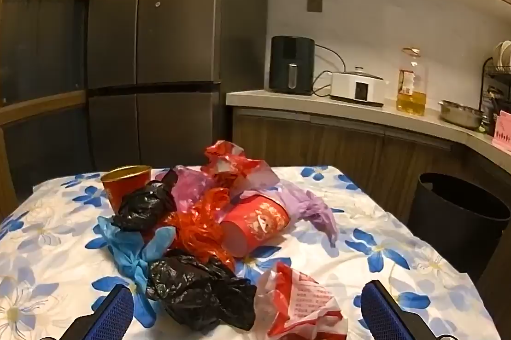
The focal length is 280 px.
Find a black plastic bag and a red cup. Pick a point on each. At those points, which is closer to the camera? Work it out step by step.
Black plastic bag: pixel (200, 295), depth ≈ 21.8 cm
Red cup: pixel (256, 218), depth ≈ 34.7 cm
Compare the depths: 21.8 < 34.7
Closer: black plastic bag
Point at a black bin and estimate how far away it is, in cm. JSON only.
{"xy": [461, 220], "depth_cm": 36.5}
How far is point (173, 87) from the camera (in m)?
0.983
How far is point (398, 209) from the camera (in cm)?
103.5
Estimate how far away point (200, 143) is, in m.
1.051
